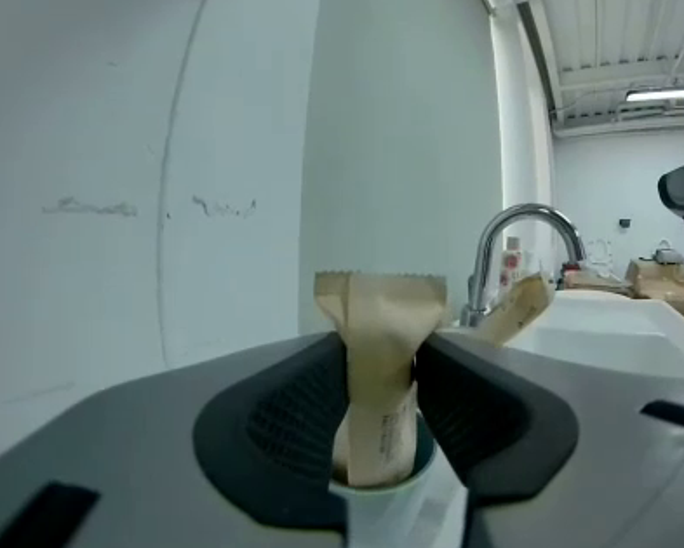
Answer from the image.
In this image, the depth of the paper-wrapped toothbrush at (385, 348) is roughly 4 in.
Point (385, 4) has a depth from the camera of 18 in.
The distance from the camera to point (204, 13) is 5 in.
